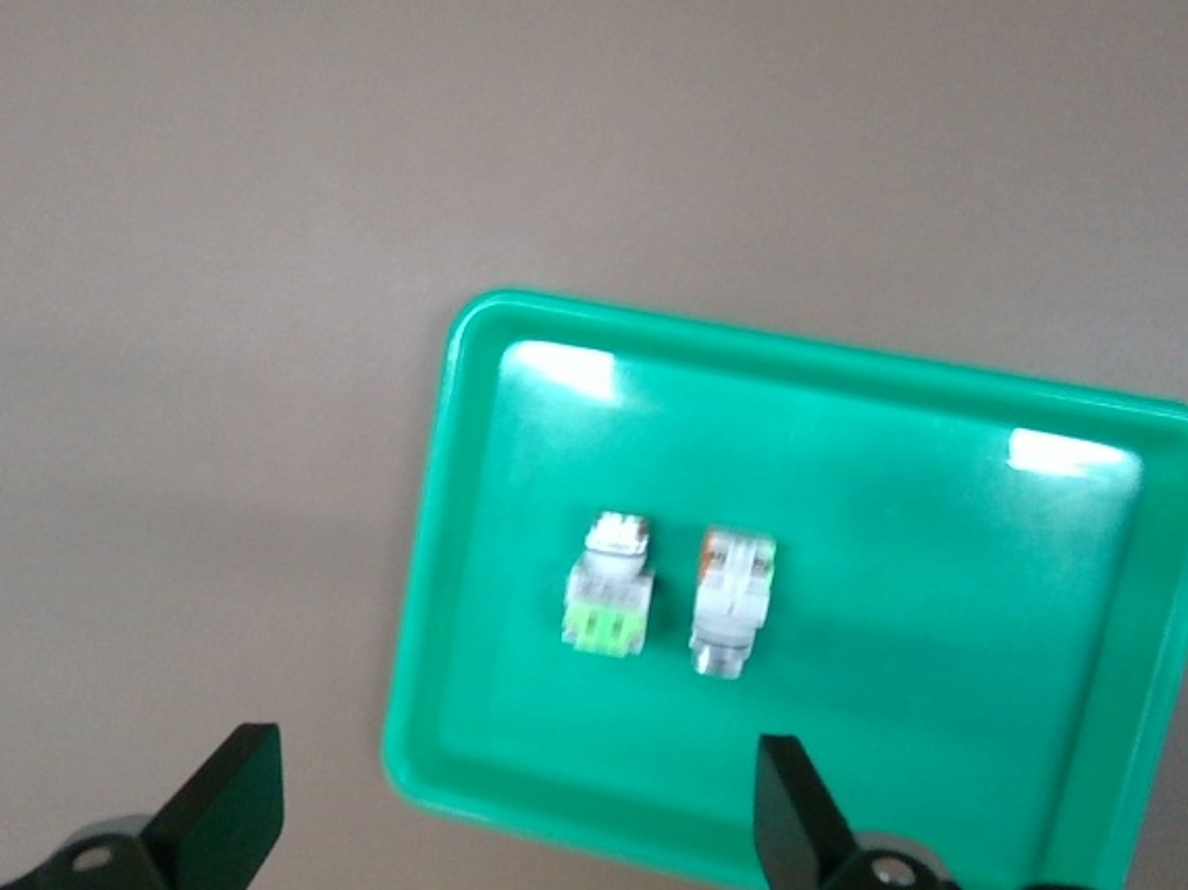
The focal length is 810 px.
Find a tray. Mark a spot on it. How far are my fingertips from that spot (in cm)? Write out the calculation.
Where the fingertips would meet: pixel (519, 779), depth ≈ 16.4 cm
Tray: pixel (897, 757), depth ≈ 38.0 cm
Ahead = object depth − fingertip depth = 38.0 − 16.4 = 21.6 cm
Right of the fingertips ≈ 16.6 cm
Down from the fingertips ≈ 7.2 cm
Distance = √(ahead² + right² + down²) = √(21.6² + 16.6² + 7.2²) = 28.2 cm
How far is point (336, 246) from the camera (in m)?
0.394
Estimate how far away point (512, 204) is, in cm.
38.1
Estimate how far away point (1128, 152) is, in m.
0.344
